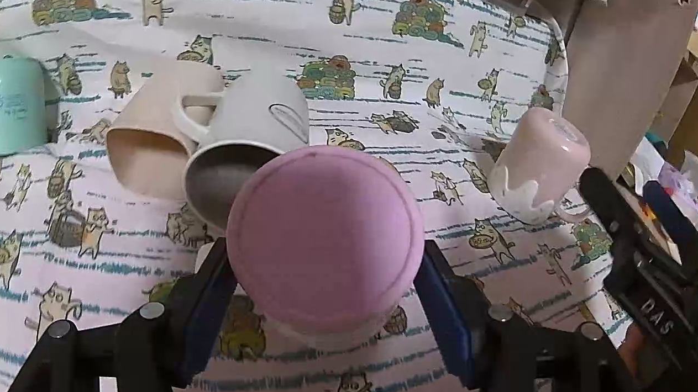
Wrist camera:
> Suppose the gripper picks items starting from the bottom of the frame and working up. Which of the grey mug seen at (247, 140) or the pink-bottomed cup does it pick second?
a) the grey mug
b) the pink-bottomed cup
a
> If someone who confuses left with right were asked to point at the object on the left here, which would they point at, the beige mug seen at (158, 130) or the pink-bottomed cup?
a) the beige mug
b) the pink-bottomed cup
b
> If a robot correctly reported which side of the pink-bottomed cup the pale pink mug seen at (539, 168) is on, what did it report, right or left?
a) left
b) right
b
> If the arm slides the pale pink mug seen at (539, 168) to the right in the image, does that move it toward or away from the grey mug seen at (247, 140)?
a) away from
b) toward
a
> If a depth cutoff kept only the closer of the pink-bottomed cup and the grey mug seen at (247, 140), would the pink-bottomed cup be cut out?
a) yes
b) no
b
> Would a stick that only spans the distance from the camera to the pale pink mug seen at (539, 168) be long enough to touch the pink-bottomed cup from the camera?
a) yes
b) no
a
